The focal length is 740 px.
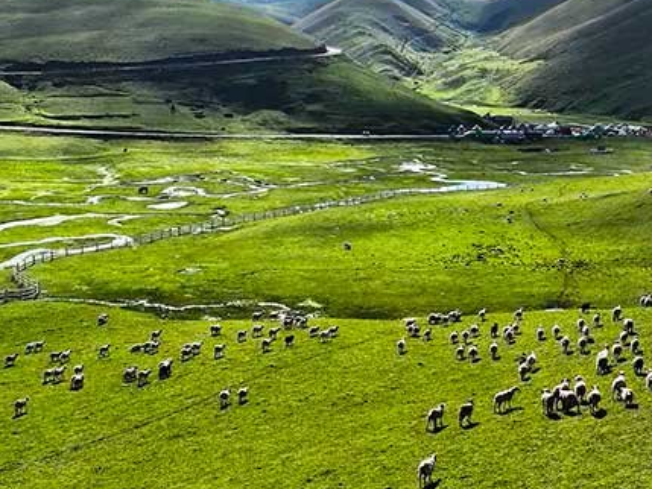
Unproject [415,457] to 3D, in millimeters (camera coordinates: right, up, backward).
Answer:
(4480, -10812, -37362)

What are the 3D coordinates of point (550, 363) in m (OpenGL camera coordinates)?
(14.71, -7.90, -49.46)

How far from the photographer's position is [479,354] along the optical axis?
54610 mm

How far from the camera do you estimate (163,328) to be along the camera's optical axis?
73294mm

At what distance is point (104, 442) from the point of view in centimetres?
4640

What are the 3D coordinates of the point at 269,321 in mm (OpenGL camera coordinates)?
(-5820, -7900, -75121)

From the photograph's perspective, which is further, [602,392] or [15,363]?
[15,363]

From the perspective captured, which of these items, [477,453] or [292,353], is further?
[292,353]

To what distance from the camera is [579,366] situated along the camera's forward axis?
47692 mm

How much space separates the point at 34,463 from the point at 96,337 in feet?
87.9

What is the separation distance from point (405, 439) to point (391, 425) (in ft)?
9.40

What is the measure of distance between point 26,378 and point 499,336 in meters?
38.8

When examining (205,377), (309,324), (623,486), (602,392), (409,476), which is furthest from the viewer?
(309,324)

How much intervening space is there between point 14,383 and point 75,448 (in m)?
16.3

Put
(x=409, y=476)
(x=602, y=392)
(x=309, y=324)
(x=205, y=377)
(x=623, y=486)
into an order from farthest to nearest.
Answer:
(x=309, y=324) > (x=205, y=377) > (x=602, y=392) > (x=409, y=476) > (x=623, y=486)

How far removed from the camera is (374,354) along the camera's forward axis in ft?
192

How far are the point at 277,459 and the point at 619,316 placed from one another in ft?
106

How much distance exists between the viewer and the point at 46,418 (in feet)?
168

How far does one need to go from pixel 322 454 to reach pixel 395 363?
16648 millimetres

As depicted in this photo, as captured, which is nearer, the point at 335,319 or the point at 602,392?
the point at 602,392

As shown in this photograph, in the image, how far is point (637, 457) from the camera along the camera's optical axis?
32.0 meters

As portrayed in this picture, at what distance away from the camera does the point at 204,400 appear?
5220 centimetres

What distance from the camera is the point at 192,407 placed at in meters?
51.0
